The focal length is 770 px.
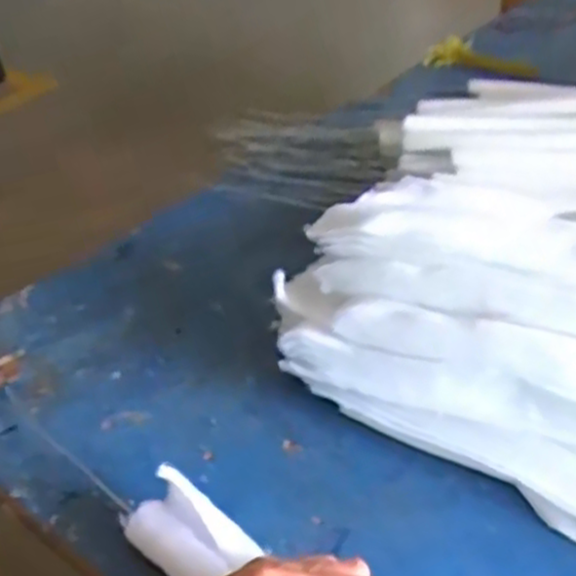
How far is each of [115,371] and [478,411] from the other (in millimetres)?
255

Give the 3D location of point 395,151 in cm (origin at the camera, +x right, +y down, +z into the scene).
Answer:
(8.8, -11.1, 64.1)

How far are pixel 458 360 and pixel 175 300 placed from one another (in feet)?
0.829

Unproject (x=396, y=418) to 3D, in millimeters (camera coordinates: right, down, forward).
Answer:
(62, 75, 434)

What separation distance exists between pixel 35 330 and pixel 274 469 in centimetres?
23.5

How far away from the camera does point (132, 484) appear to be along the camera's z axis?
442 millimetres

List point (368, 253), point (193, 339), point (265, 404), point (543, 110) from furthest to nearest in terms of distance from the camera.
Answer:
point (543, 110), point (193, 339), point (265, 404), point (368, 253)

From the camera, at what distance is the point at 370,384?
432mm

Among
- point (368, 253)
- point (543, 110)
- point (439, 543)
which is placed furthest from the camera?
point (543, 110)

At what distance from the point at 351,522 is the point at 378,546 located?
0.065ft

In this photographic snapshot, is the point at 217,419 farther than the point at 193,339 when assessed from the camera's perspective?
No

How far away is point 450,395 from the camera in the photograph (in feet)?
1.322

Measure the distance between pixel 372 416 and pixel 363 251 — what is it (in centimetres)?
9.6

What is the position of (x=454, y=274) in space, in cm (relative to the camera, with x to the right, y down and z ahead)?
(8.9, -0.7, 41.1)

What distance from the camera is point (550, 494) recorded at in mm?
385

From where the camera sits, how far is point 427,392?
0.410 m

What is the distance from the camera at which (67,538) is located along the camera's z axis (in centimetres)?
41.9

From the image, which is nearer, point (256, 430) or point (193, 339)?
point (256, 430)

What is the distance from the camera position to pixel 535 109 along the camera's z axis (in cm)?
61.6

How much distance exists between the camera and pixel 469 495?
41.6 cm

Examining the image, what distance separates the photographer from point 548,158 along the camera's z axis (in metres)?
0.583

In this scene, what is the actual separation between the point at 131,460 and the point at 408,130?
0.341 metres

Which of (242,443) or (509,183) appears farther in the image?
(509,183)
